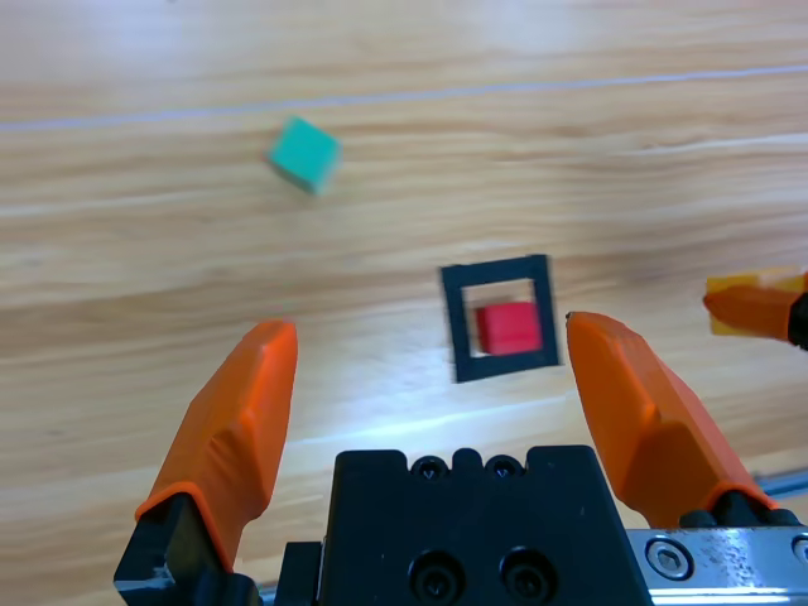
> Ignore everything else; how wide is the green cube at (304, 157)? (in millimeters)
I'd say 46 millimeters.
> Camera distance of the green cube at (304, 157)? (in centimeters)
Roughly 38.3 centimeters.
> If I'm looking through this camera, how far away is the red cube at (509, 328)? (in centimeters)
Estimated at 40.8 centimeters.
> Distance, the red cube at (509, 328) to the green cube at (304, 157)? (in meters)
It comes to 0.212 meters.
